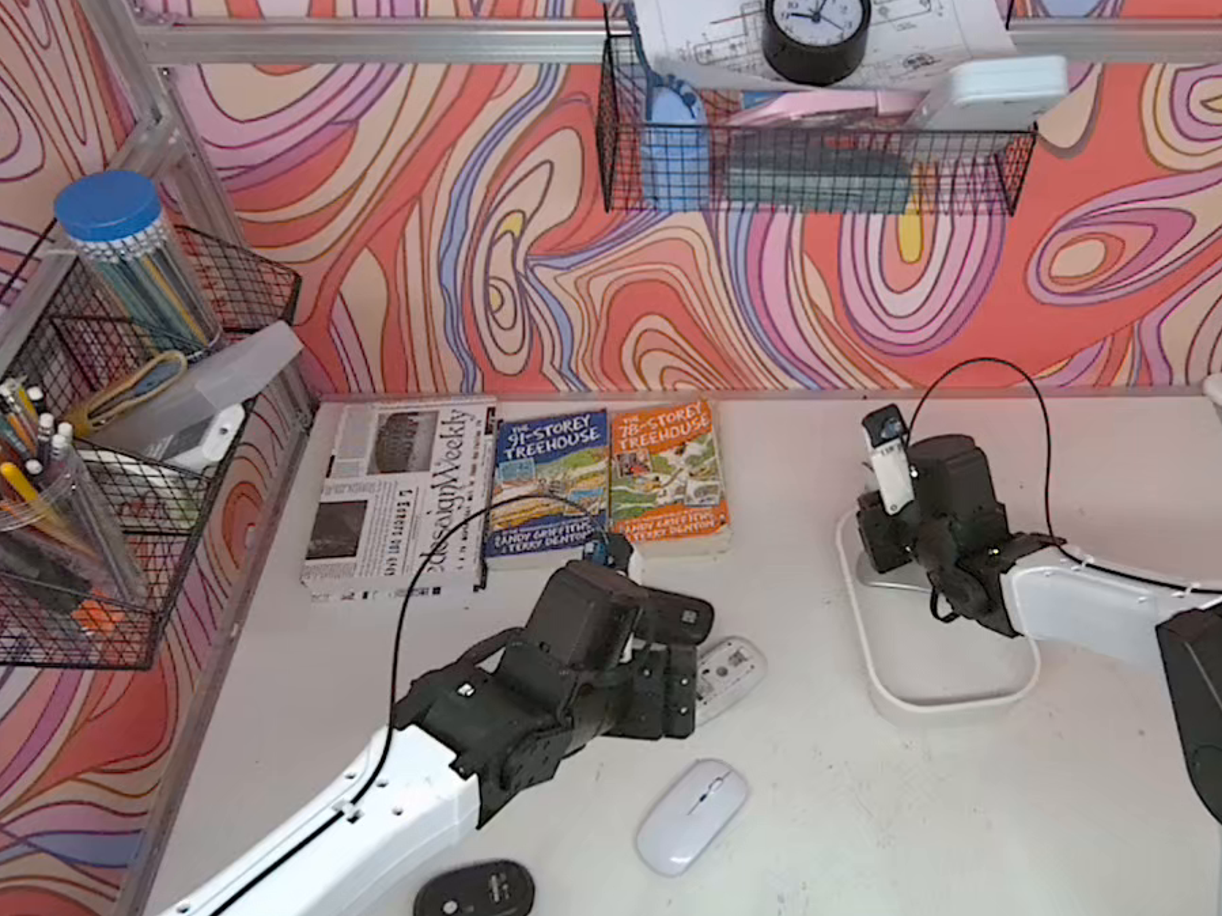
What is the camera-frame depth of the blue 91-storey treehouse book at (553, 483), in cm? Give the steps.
True size ≈ 13.0 cm
Edge pixels: (495, 483), (611, 483)
Size in the image = 611 - 495 = 116 px
Focal length ≈ 1000 px
Depth = focal length * true size / size in the image = 1000 * 13.0 / 116 = 112.1 cm
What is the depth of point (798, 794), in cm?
91.3
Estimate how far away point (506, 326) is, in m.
1.18
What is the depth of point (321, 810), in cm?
49.3
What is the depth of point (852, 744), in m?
0.94
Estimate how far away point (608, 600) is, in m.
0.61
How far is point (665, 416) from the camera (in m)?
1.17
